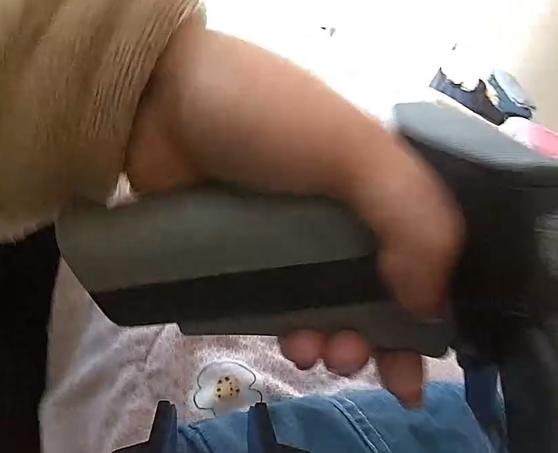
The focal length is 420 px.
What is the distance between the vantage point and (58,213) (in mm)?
100

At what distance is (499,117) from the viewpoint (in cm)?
173.6

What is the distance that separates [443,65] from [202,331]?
190.3 centimetres

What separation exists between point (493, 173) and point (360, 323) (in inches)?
2.21

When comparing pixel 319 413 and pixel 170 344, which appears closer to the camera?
pixel 319 413

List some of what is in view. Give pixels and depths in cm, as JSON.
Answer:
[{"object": "pants", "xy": [353, 444], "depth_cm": 14.0}]

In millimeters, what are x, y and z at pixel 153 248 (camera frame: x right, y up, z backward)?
(-30, -5, -98)

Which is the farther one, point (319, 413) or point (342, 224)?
point (319, 413)

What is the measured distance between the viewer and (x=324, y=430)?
14.4 centimetres

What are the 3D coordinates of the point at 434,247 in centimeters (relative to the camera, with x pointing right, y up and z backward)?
(3.1, -0.3, -8.1)

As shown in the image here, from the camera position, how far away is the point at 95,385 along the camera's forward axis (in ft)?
0.583

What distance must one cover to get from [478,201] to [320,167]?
0.032 metres

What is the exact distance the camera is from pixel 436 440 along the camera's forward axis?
150 mm

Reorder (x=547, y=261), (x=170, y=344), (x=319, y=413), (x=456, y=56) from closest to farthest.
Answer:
1. (x=547, y=261)
2. (x=319, y=413)
3. (x=170, y=344)
4. (x=456, y=56)

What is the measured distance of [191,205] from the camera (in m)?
0.097

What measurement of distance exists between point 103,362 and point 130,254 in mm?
113

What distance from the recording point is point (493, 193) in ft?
0.235

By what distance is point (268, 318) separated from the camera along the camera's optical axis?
108 mm
